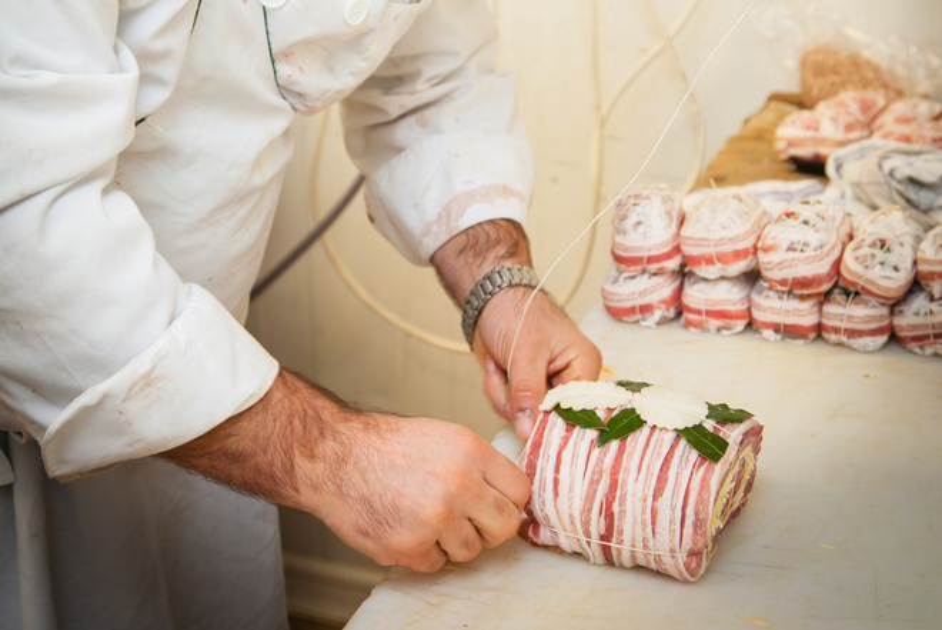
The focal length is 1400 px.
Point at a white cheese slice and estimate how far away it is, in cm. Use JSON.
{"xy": [587, 396], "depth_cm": 108.1}
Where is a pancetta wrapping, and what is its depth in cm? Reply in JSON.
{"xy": [637, 493], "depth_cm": 102.3}
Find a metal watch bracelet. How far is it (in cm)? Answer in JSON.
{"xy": [491, 290], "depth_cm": 125.8}
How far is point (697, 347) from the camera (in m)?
1.344
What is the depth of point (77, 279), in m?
0.923
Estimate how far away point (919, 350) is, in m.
1.306
